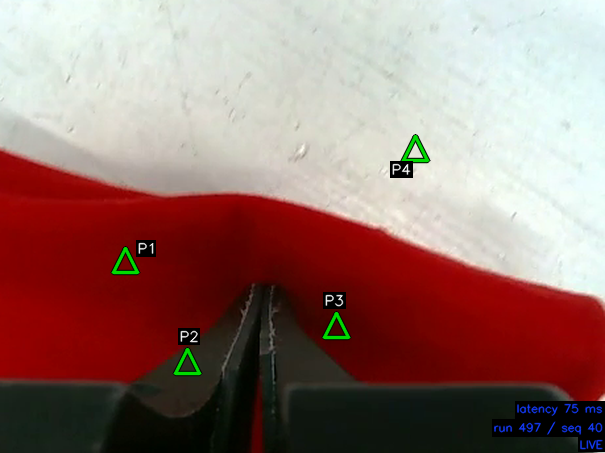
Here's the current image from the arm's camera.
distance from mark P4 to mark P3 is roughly 0.07 m
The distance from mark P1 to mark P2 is 0.06 m.
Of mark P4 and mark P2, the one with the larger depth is mark P4.
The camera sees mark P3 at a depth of 0.14 m.
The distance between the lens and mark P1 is 0.14 m.
